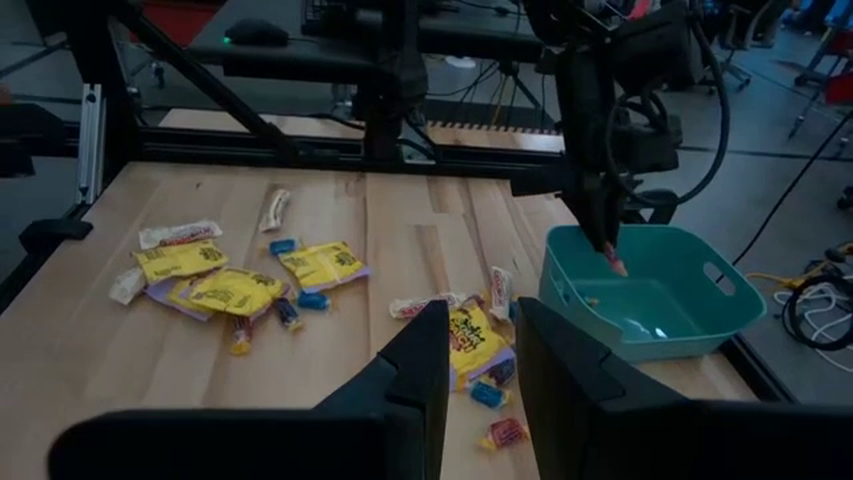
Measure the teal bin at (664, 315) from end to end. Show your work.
Real size ≈ 22.0 cm
Edges: (540, 293), (759, 293)
Size in the image = 759 − 540 = 219 px
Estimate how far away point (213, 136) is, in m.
0.651
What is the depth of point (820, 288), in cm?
181.3
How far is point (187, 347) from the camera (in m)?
0.390
